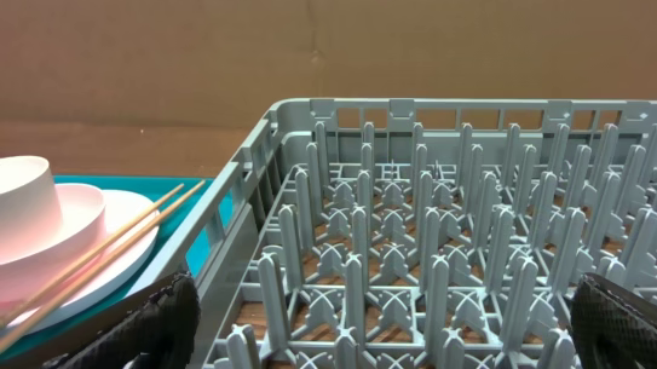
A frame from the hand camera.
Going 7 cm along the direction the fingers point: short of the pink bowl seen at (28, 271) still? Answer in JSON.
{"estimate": true}
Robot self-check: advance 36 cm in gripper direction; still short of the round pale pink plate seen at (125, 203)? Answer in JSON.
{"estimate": false}
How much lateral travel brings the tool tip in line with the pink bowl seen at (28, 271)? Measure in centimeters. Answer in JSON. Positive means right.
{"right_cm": -26.4}
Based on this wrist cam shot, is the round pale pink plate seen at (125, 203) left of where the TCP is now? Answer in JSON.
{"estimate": true}
